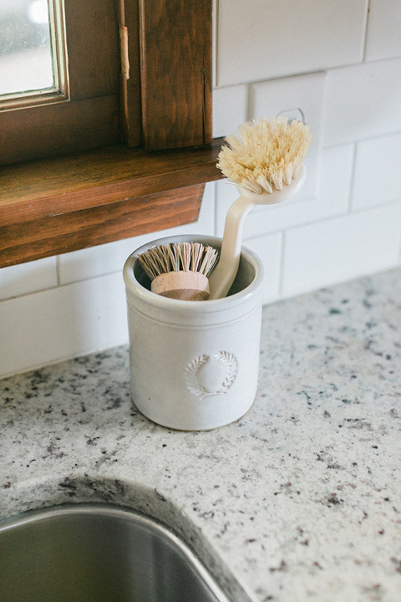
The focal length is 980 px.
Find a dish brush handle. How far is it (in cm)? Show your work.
Position in the image: (230, 248)
Opposite edges: (215, 298), (244, 195)
Size in pixels = √((244 - 215)² + (298 - 195)²) = 107 px
True size ≈ 9.7 cm
Depth = focal length × true size / size in pixels = 980 × 9.7 / 107 = 88.8 cm
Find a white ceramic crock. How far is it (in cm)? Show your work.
Position in the image: (194, 346)
Opposite edges: (190, 430), (199, 236)
Size in pixels = √((199 - 190)² + (430 - 236)²) = 194 px
True size ≈ 16.8 cm
Depth = focal length × true size / size in pixels = 980 × 16.8 / 194 = 84.9 cm
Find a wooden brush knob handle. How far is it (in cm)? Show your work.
Position in the image: (181, 286)
Opposite edges: (152, 283), (208, 288)
Size in pixels = √((208 - 152)² + (288 - 283)²) = 56 px
True size ≈ 4.9 cm
Depth = focal length × true size / size in pixels = 980 × 4.9 / 56 = 85.8 cm
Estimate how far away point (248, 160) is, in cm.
82.3
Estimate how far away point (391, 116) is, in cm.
105.5
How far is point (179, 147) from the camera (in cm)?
92.5
